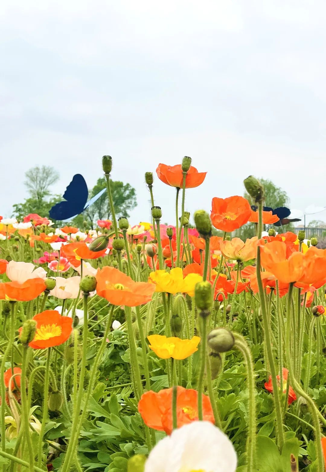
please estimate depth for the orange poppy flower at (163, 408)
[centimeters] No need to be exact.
57 centimeters
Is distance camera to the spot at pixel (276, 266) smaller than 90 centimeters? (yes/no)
yes
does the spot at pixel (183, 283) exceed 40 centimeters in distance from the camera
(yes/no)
yes
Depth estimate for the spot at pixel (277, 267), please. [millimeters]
604 millimeters
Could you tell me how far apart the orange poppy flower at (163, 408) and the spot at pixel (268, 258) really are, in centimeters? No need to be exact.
18 centimeters
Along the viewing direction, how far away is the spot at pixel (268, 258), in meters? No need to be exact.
0.61 meters
